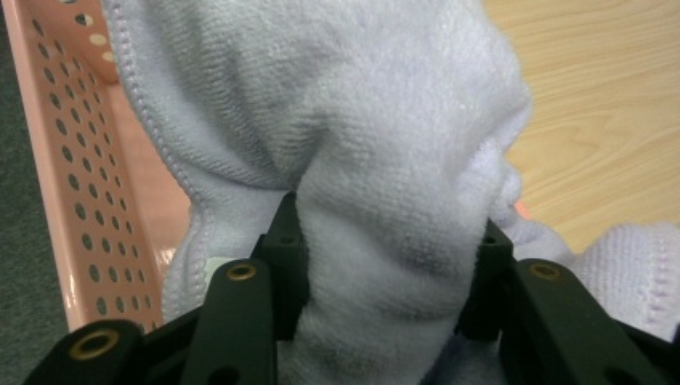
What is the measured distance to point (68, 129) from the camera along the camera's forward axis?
177mm

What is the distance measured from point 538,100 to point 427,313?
1.002ft

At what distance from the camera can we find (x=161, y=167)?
0.241m

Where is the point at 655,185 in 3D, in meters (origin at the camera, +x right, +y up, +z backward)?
(0.276, 0.007, -0.303)

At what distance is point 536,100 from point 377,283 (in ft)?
1.015

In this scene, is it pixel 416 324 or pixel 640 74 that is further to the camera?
pixel 640 74

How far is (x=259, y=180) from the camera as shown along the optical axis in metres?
0.093

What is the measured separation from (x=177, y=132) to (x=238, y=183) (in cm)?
2.0

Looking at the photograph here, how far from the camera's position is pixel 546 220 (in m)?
0.278

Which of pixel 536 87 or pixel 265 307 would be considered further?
pixel 536 87

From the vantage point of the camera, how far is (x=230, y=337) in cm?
5.4

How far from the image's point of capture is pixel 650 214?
294mm

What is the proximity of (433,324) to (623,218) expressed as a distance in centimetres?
30.5

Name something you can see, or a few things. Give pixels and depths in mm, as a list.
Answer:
- towel (385, 161): 65 mm

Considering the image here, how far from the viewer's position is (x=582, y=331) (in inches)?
2.14

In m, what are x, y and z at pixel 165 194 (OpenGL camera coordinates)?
(-0.119, -0.001, -0.237)

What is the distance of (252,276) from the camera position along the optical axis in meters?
0.069

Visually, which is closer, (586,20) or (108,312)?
(108,312)
